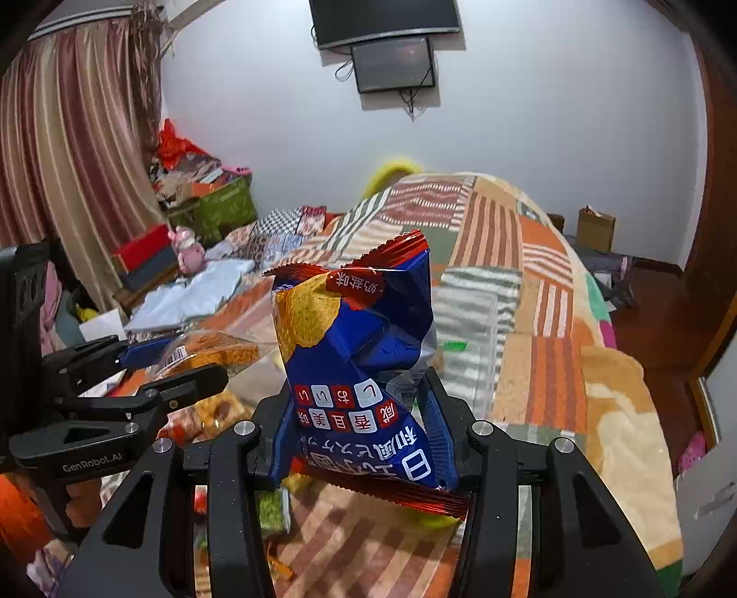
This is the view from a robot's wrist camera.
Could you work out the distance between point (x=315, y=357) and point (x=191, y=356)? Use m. 0.100 metres.
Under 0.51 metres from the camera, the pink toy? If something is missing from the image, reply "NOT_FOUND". No.
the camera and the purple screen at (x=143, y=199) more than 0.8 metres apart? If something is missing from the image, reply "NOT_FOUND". NOT_FOUND
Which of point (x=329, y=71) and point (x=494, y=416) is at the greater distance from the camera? Point (x=329, y=71).
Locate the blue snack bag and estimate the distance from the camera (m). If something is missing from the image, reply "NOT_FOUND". (x=359, y=363), 0.075 metres
